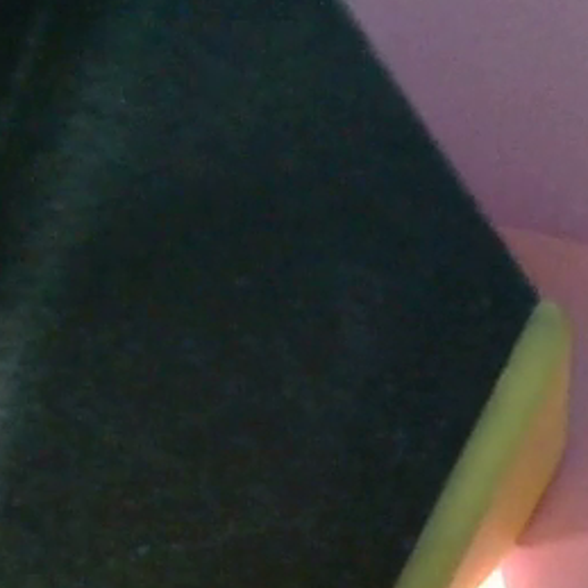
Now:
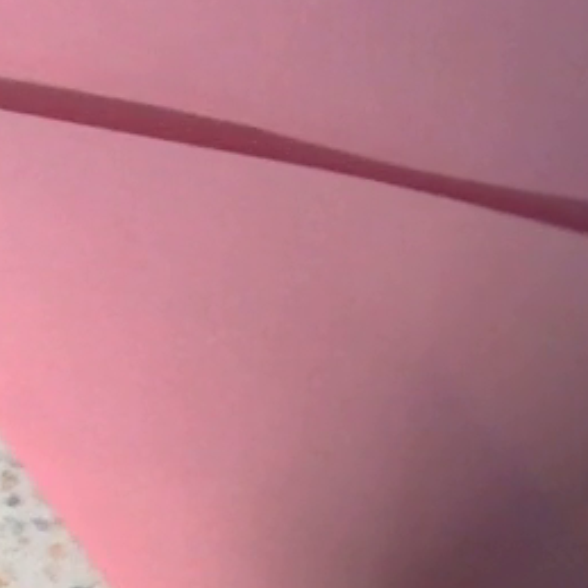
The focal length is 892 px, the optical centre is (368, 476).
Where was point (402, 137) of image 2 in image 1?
out of view
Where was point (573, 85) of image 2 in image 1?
out of view
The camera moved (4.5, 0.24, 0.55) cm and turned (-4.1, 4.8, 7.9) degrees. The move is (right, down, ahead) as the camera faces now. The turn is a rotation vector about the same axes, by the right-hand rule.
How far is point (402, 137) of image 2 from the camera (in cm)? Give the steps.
Match in image 1: out of view, so can't triangulate
Estimated depth ≈ 7.3 cm
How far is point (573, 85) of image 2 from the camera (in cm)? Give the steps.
Match in image 1: out of view, so can't triangulate
Estimated depth ≈ 6.7 cm
